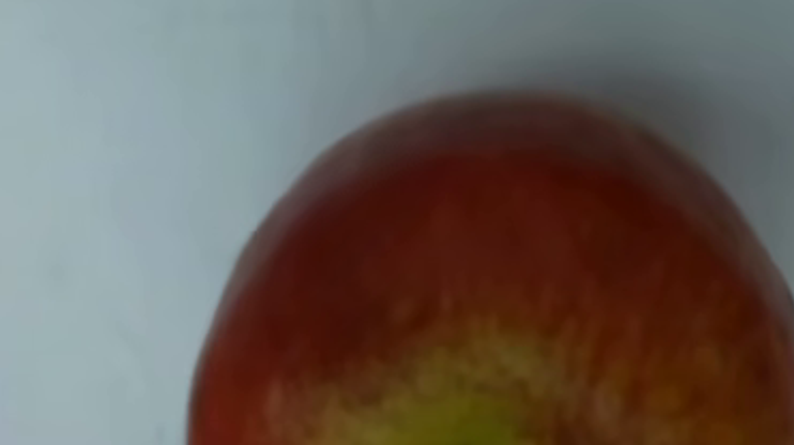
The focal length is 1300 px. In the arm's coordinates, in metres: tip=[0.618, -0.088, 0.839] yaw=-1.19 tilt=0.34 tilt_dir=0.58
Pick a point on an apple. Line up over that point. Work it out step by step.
Apple: at (506, 324)
Going straight down, the gripper lands at: (463, 275)
Gap right in the picture ≈ 0.004 m
Gap up in the picture ≈ -0.005 m
Picture right, in the arm's axes = (cos(yaw), sin(yaw)) = (cos(-1.19), sin(-1.19)) = (0.372, -0.928)
Picture up, in the arm's axes = (-sin(yaw), cos(yaw)) = (0.928, 0.372)
Move = gap right × picture right + gap up × picture up = 0.004 × (0.372, -0.928) + (-0.005) × (0.928, 0.372) = (-0.003, -0.006) m
Target = tip + move = (0.618, -0.088) + (-0.003, -0.006) = (0.615, -0.094) m
Length of the move = √((-0.003)² + (-0.006)²) = 0.007 m
Lined up before the move (within 0.02 m)? 0.007 < 0.02, so yes
